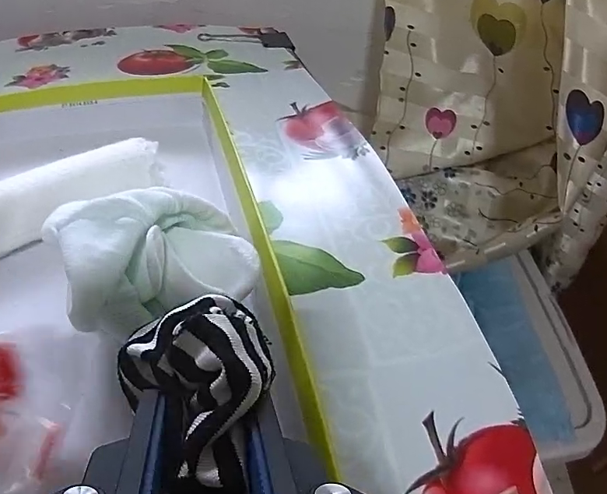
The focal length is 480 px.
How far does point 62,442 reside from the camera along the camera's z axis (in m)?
0.131

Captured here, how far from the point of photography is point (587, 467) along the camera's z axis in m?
0.595

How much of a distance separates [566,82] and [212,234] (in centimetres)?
40.0

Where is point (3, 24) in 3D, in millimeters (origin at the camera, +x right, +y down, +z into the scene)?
(-381, -313, 501)

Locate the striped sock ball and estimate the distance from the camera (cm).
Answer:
(204, 378), 10.7 cm

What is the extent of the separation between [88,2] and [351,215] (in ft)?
1.631

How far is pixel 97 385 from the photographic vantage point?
150 mm

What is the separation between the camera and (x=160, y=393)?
0.108 metres

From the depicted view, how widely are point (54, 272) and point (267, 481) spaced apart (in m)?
0.148

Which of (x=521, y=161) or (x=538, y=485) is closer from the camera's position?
(x=538, y=485)

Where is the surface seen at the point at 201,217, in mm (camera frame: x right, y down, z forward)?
(-34, -10, 157)

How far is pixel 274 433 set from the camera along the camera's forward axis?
0.096 metres

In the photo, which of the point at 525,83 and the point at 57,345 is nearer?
the point at 57,345

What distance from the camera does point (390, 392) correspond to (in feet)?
0.560

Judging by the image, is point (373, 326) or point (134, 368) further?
point (373, 326)

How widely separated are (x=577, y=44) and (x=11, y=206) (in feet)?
1.524

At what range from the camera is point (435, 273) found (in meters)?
0.214

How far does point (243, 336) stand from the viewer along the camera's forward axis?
0.373 feet
